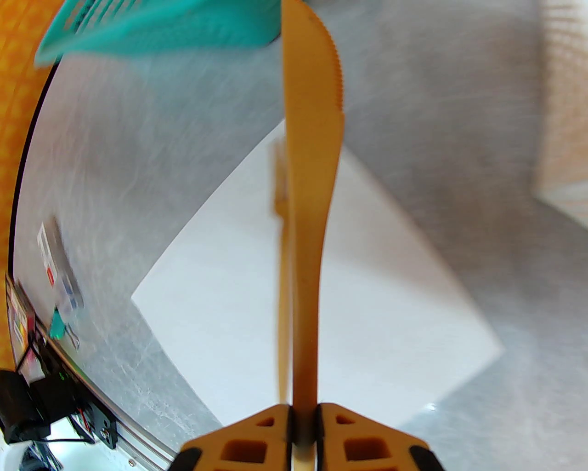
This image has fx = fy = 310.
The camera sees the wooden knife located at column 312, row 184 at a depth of 7.1 centimetres.
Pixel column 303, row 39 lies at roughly 6.3 centimetres from the camera.
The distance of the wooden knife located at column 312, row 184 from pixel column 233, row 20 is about 13.7 centimetres.
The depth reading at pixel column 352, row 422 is 7.5 centimetres.
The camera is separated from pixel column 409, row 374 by 16.9 centimetres.
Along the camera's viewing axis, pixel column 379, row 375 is 17.5 centimetres out.
